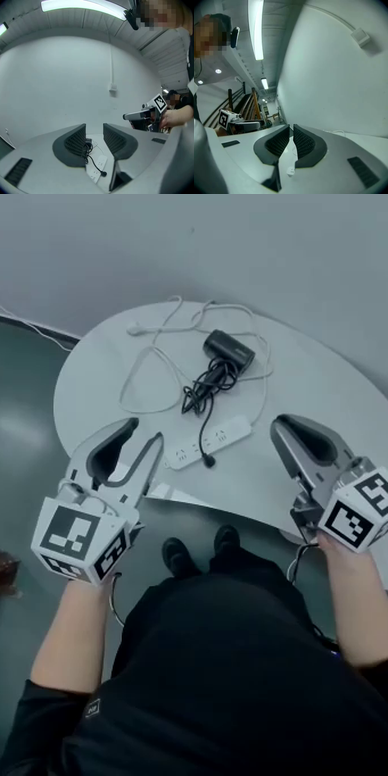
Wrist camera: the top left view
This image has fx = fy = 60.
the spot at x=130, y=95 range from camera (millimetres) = 821
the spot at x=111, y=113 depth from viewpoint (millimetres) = 700
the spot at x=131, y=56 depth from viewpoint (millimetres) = 953
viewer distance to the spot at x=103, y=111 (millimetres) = 673
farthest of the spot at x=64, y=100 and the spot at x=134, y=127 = spot at x=64, y=100
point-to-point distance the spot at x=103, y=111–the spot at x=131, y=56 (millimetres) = 1237
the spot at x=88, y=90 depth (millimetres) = 642
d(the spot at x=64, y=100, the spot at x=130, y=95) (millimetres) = 899
